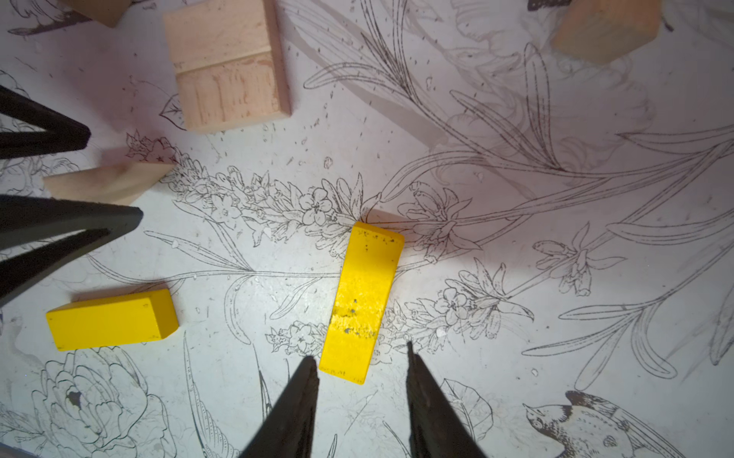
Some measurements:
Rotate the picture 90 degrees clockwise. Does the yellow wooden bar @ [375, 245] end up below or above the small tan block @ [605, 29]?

above

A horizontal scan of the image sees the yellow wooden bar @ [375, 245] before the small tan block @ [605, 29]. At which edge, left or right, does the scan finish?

right

